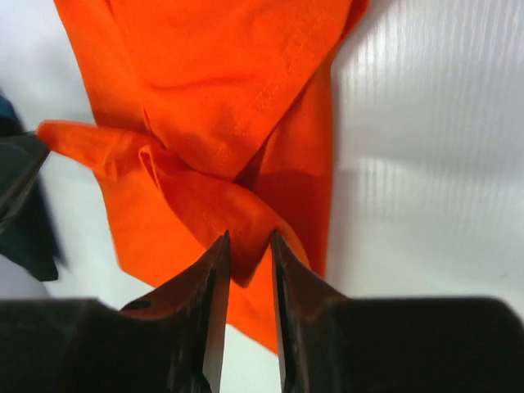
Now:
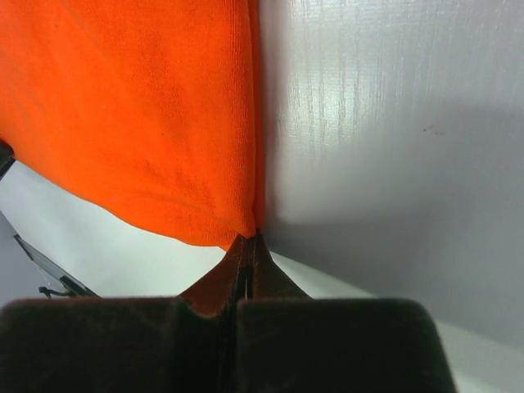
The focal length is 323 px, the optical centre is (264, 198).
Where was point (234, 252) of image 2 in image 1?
on the gripper
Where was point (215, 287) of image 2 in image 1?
on the gripper
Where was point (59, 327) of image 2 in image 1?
on the gripper
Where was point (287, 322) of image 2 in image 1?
on the gripper
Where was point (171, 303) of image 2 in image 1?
on the gripper
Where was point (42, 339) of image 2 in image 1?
on the gripper
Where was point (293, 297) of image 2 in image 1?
on the gripper
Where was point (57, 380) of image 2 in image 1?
on the gripper
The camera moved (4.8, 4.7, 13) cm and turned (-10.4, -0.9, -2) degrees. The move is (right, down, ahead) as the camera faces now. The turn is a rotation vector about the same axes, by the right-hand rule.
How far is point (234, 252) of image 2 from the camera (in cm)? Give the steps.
Same point in image 1: it moves with the camera, so can't triangulate
Depth ≈ 11.7 cm
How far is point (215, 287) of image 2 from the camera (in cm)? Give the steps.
Same point in image 1: it moves with the camera, so can't triangulate
Depth ≈ 8.6 cm
